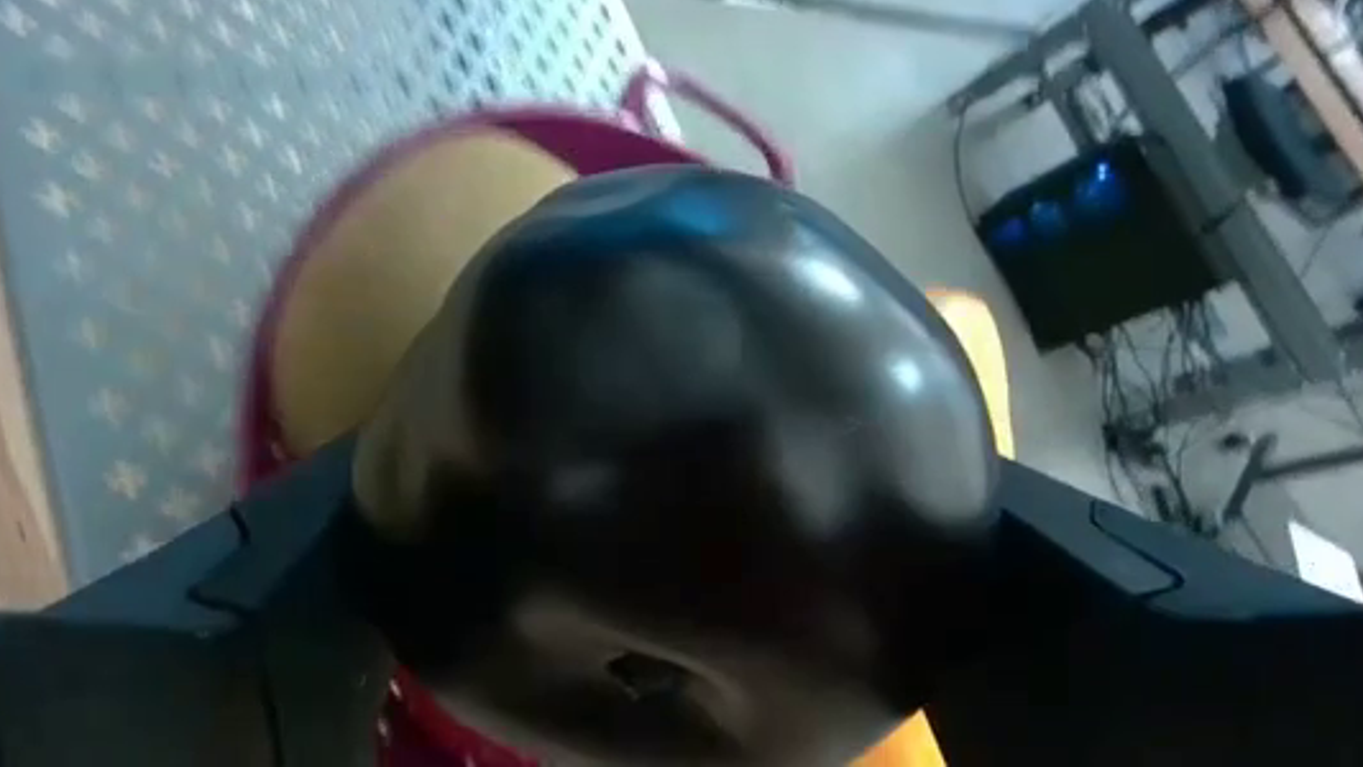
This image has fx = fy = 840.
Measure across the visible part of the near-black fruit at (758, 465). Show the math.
Physical span ≈ 6.0 cm
Opposite edges: (354, 465), (998, 465)
Span in pixels = 998 − 354 = 644 px
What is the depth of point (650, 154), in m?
0.189
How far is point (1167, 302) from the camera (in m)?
2.123
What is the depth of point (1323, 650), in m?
0.046
